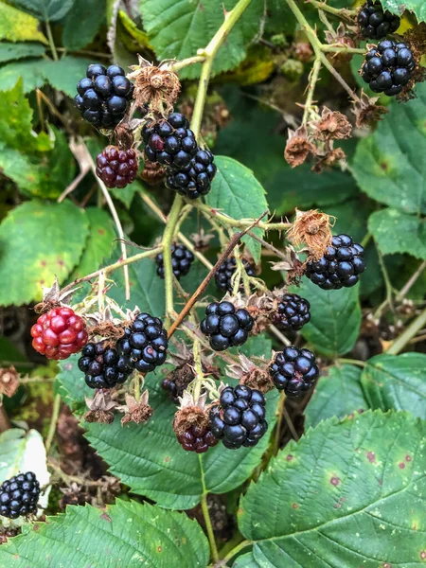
Need depth of the blackberry near 239,417 from the camera. [inches]

That's 9.0 inches.

Along the viewing direction, how far away is the spot at pixel 310,465 (inches)?

Its depth is about 11.1 inches.

camera to the red unripe blackberry near 59,333 distance pls
[inches]

I'd estimate 9.1 inches.

Range to the green leaf near 238,196 (inches)?

11.1 inches from the camera.

does the camera sit more than 17 inches from the spot at pixel 354,399
True or false?

False.

